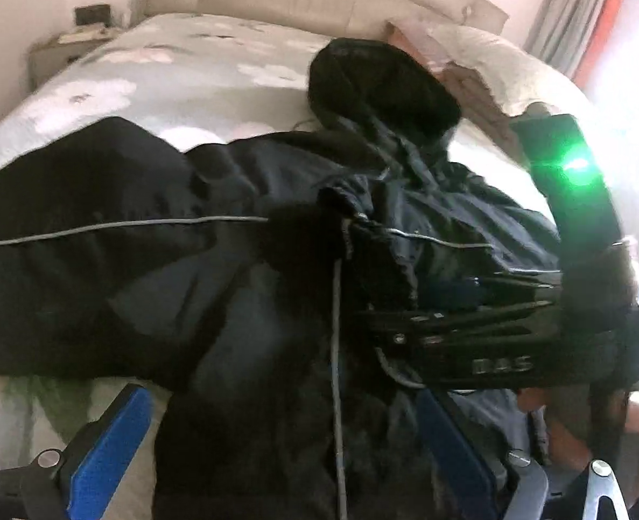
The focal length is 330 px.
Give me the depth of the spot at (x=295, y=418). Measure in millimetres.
149 millimetres
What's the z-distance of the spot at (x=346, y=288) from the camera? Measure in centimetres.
21.9 centimetres
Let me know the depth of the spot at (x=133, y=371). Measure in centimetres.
14.1 centimetres
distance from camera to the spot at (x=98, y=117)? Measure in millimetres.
325 millimetres
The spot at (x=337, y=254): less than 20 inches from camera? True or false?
True
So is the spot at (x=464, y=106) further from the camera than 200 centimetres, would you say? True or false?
False
